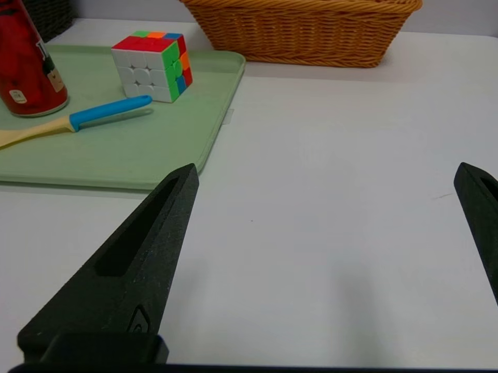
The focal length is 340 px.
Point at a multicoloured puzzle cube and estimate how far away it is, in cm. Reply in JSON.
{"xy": [151, 60], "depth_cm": 33.4}
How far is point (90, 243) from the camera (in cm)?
22.7
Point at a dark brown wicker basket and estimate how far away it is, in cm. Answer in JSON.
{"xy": [52, 18], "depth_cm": 50.4}
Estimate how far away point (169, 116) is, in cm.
34.5
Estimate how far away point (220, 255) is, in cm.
22.2
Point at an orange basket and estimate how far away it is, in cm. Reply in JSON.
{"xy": [327, 32], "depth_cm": 40.9}
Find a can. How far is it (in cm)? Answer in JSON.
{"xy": [1, 38], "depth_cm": 28.9}
